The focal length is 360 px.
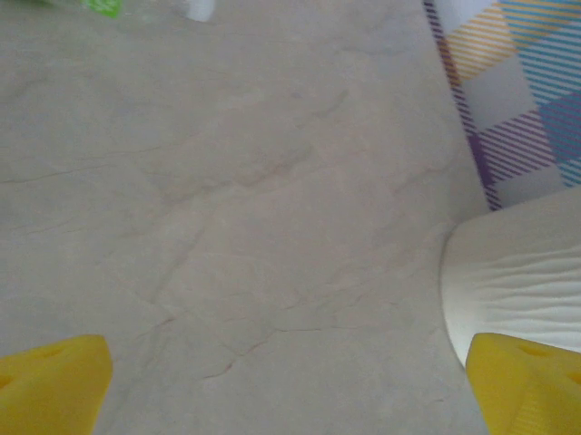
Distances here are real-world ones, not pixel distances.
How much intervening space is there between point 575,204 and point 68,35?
442mm

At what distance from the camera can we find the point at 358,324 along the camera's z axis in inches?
12.72

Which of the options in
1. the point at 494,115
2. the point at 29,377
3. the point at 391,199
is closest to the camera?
the point at 29,377

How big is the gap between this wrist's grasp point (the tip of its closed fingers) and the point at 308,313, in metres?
0.21

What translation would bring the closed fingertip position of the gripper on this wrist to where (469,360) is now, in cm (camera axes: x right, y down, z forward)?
(4.9, 0.3, 0.2)

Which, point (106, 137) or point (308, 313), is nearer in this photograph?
point (106, 137)

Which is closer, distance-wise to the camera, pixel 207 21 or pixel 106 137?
pixel 106 137

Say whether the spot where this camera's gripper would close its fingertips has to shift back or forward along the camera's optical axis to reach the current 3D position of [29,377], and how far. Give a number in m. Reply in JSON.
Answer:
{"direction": "back", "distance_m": 0.026}

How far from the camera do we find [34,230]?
203 millimetres

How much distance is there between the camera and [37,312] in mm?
195

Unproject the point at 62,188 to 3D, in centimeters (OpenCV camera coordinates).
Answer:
(-13.6, -1.9, 21.6)

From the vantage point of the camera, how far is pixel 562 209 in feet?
1.10

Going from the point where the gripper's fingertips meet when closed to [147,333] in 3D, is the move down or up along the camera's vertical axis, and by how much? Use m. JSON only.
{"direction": "down", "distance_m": 0.038}

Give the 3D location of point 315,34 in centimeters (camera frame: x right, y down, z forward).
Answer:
(3.3, -20.0, 38.5)

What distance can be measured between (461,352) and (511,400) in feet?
1.16

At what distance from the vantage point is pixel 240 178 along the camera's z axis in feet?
0.95

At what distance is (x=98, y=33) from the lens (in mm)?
250

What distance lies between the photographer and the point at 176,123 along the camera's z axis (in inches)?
10.58

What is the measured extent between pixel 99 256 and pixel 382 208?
27.4 centimetres

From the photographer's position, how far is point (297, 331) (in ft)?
0.94

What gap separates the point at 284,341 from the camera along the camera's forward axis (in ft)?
0.91

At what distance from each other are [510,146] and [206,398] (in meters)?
0.56

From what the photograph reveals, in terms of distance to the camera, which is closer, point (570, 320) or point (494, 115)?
point (570, 320)

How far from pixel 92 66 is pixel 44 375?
236 millimetres

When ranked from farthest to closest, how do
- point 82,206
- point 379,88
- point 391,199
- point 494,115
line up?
point 494,115 → point 379,88 → point 391,199 → point 82,206

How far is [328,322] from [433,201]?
0.741 feet

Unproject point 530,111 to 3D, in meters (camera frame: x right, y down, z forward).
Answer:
(0.362, -0.159, 0.520)
